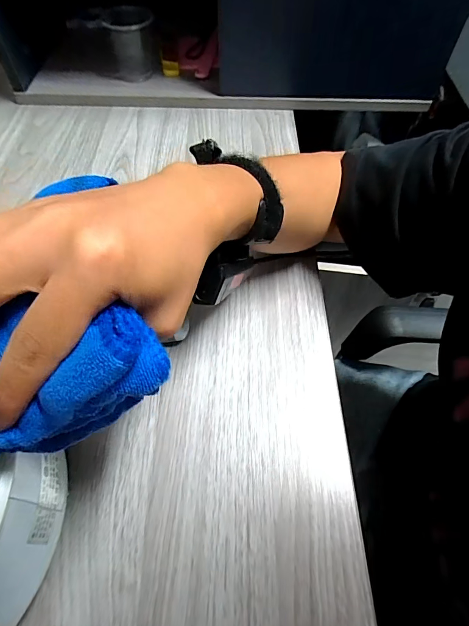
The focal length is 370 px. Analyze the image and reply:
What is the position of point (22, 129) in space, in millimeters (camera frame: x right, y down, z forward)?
(-280, -243, 496)

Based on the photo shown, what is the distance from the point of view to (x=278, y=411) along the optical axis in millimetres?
299

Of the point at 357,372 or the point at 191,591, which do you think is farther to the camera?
the point at 357,372

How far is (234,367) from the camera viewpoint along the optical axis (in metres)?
0.320

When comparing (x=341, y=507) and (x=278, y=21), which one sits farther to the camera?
(x=278, y=21)

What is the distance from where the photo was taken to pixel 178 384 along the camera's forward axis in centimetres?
31.2

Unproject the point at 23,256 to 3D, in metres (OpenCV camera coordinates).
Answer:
(-0.078, -0.021, 0.140)

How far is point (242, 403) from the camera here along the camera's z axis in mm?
303

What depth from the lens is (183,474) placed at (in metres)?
0.275

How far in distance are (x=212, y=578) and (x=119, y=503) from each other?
79 mm

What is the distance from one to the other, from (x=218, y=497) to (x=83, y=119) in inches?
19.73

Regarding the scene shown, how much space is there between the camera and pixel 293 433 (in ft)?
0.953

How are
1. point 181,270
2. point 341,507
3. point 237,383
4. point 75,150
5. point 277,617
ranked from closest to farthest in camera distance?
point 181,270
point 277,617
point 341,507
point 237,383
point 75,150

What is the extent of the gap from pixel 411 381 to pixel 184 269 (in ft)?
1.407

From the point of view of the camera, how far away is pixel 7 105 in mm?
527

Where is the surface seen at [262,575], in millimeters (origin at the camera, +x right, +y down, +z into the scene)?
(19, 170, 242)

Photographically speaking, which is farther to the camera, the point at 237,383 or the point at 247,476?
the point at 237,383

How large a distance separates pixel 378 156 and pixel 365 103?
0.287m

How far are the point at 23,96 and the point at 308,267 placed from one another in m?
0.475

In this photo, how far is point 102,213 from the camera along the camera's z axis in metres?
0.156

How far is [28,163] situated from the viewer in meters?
0.468

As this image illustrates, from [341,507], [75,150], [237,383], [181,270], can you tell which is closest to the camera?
[181,270]

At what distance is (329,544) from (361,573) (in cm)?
2.5
